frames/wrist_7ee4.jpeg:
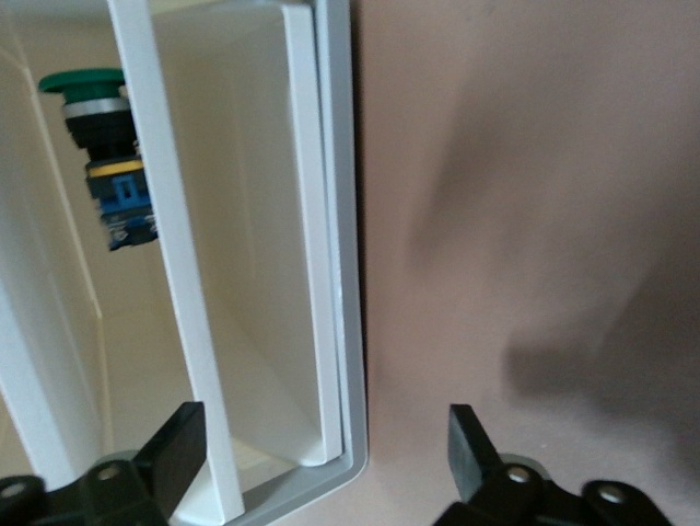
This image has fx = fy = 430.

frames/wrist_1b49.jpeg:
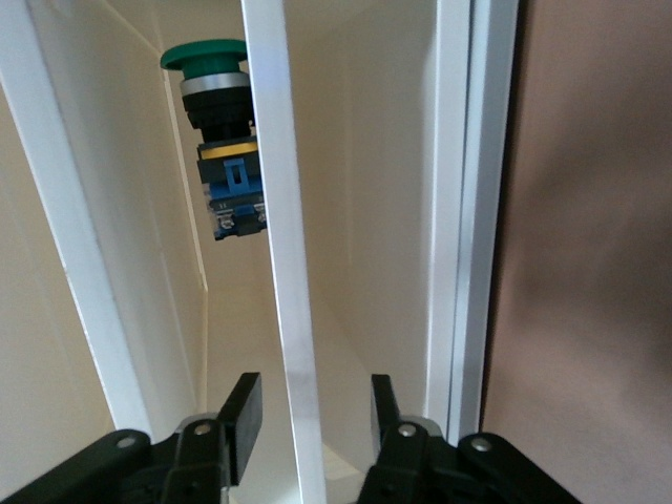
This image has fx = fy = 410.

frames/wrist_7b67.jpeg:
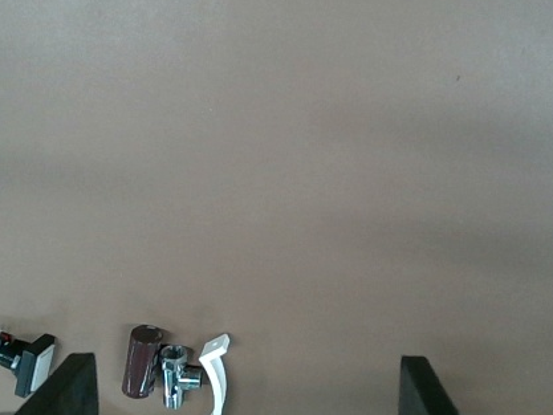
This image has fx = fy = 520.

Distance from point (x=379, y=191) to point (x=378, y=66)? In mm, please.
About 106 millimetres.
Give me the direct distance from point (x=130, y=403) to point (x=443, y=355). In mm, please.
I'd say 308 millimetres.
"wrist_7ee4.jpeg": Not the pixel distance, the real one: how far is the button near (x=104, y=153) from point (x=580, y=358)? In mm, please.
About 202 millimetres apart.
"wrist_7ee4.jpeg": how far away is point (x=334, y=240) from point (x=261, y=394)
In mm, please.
Somewhere around 173 millimetres.
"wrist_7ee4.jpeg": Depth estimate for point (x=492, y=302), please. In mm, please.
Close to 152 millimetres.
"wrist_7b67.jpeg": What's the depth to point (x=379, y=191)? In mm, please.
I'd say 446 millimetres.
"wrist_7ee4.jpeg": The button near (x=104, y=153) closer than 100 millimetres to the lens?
nope
